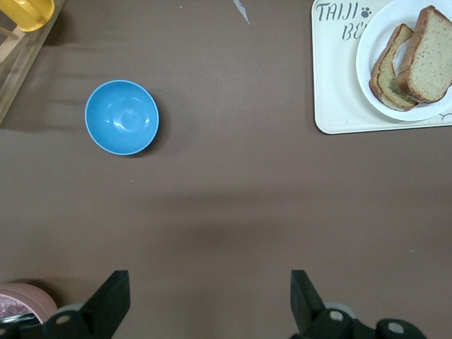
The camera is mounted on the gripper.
Considering only width, is the blue bowl @ (121, 112) too wide to pass between fingers opened to 6 centimeters? Write 1 for yes and 0 for no. Answer: 1
Pick the plate @ (399, 12) as your reference: is the blue bowl @ (121, 112) to the left or to the right in the frame? Answer: Left.
Which direction, right or left, gets the yellow cup over to the blue bowl @ (121, 112)? Answer: Right.
Which is it in the photo: is the blue bowl @ (121, 112) up or down from the plate @ (399, 12)? Answer: Down.
If the blue bowl @ (121, 112) were slid to the yellow cup, which way would it move in the image, down or up? Answer: Up.
